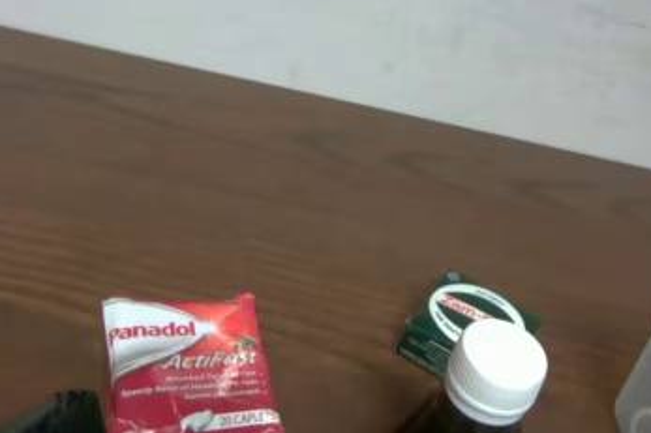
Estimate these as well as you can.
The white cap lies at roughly 19.5 centimeters from the camera.
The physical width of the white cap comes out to 2.9 centimeters.
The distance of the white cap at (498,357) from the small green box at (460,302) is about 15.3 centimeters.
